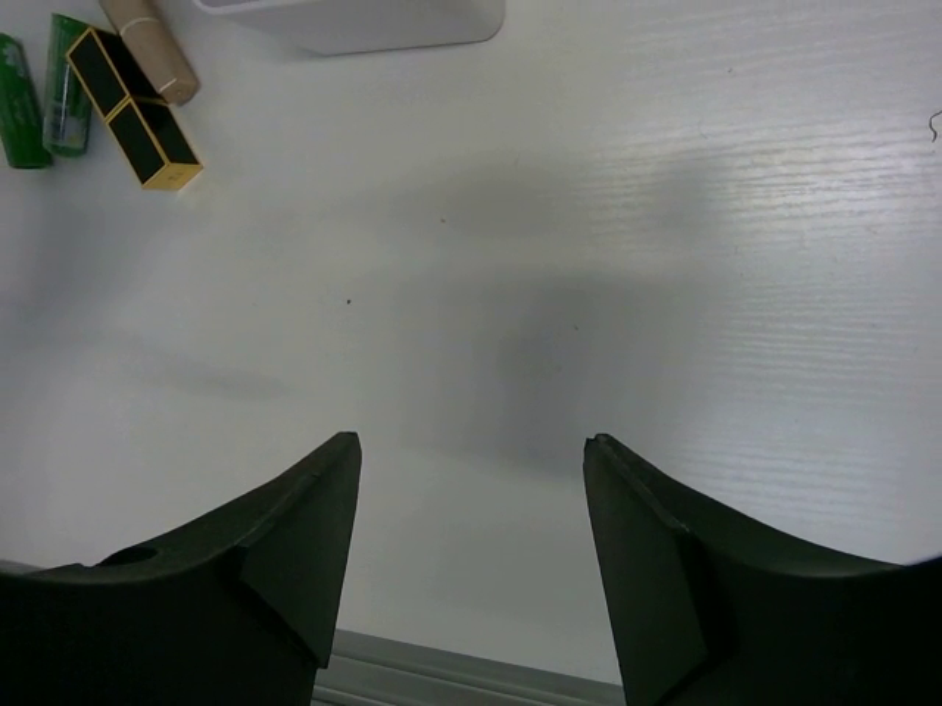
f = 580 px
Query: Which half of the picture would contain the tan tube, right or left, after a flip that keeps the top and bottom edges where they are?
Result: Right
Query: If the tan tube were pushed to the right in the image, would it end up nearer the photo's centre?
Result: Yes
